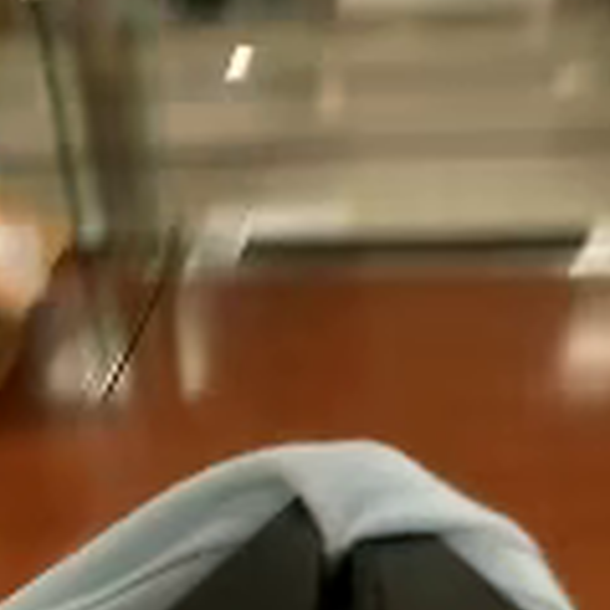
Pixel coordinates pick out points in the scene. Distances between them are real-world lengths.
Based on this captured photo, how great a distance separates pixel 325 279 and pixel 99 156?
1.790ft

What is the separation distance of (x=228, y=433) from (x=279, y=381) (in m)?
0.175

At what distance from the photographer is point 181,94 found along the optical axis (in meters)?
2.604

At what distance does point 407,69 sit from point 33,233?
88.2 cm

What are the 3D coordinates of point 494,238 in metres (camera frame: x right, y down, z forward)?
(0.430, -0.151, 2.653)

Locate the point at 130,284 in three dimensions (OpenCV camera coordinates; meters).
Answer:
(-0.382, -0.045, 2.587)

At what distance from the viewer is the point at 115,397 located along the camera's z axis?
7.342ft

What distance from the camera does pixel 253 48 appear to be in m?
2.560

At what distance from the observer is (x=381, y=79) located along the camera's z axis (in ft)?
8.348

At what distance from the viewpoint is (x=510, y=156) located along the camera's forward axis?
255.0cm

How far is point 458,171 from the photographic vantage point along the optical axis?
2584mm

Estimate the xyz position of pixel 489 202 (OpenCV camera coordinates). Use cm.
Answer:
(40.9, -22.8, 259.7)

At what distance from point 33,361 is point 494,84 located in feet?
3.676

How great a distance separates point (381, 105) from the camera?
2.565m

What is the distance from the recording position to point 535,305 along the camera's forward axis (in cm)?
240.6

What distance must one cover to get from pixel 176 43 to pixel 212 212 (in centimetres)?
39.0

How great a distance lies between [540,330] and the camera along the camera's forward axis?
2.325m

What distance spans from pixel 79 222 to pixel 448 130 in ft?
2.688
